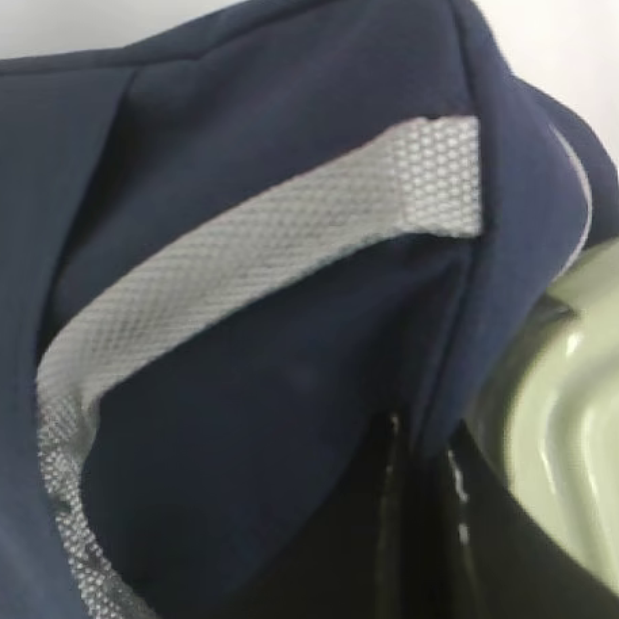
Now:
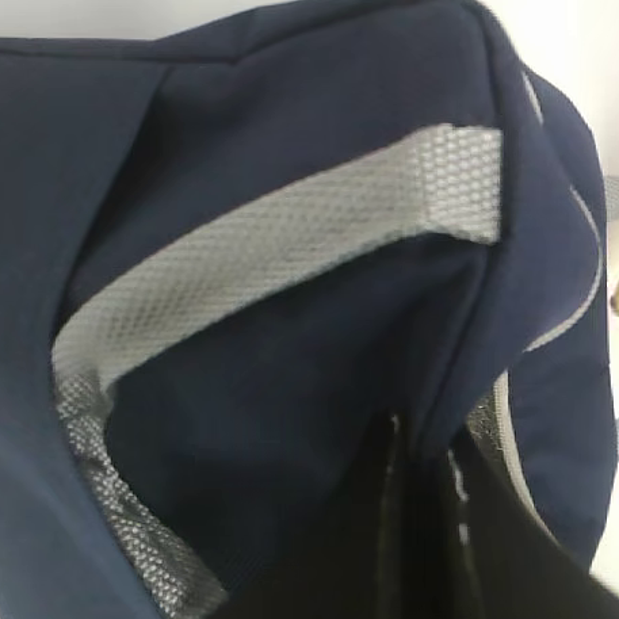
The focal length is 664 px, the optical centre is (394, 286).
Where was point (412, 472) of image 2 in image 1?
on the gripper
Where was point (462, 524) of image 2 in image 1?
on the gripper
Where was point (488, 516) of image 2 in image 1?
on the gripper
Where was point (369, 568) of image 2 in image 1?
on the gripper
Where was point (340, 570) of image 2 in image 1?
on the gripper
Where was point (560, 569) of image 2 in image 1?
on the gripper
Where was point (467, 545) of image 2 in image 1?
on the gripper
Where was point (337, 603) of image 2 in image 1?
on the gripper
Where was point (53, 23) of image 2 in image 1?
out of view
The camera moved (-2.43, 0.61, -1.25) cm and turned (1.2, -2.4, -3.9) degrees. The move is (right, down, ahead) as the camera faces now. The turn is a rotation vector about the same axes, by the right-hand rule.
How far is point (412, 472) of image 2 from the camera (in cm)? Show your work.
In image 1: it moves with the camera, so can't triangulate
Depth by eye ~ 10.2 cm
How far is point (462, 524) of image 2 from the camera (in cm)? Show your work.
In image 1: it moves with the camera, so can't triangulate
Depth by eye ~ 8.1 cm
